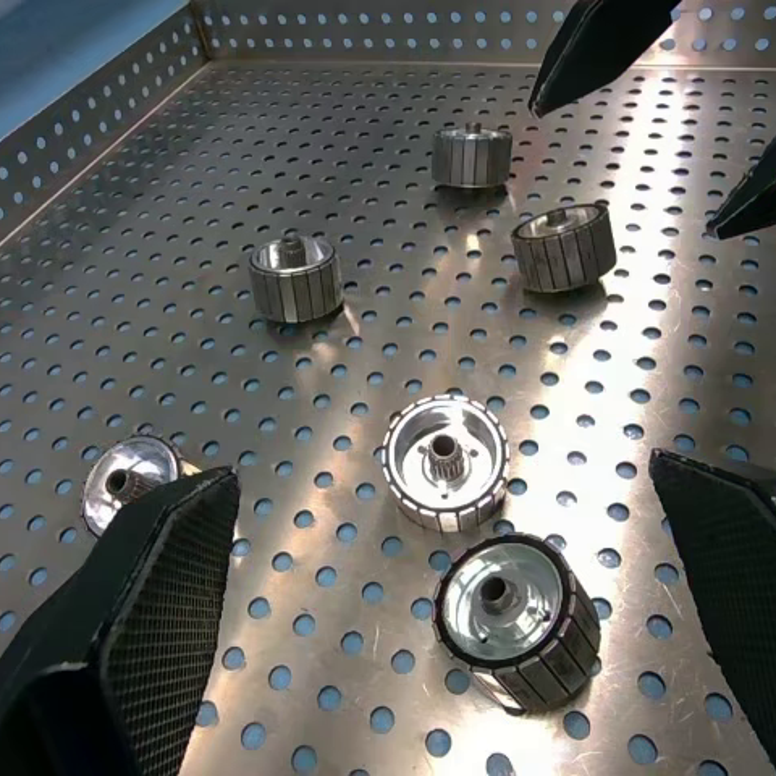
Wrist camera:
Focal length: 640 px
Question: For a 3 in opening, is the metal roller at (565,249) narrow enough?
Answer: yes

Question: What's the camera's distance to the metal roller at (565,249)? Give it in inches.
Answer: Estimated at 9.9 in.

